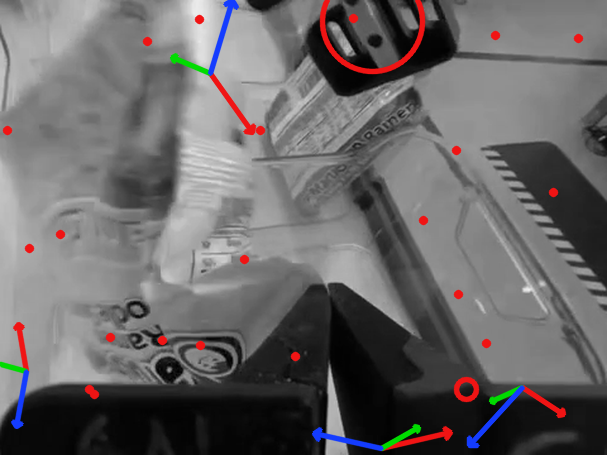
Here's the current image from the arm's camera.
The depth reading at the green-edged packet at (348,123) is 27.4 centimetres.
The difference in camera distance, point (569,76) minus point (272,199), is 228.1 centimetres.
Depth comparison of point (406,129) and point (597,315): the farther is point (597,315).
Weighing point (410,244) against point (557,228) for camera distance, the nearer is point (410,244).
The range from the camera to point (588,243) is 171.1 centimetres.
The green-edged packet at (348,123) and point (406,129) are 4.1 centimetres apart.
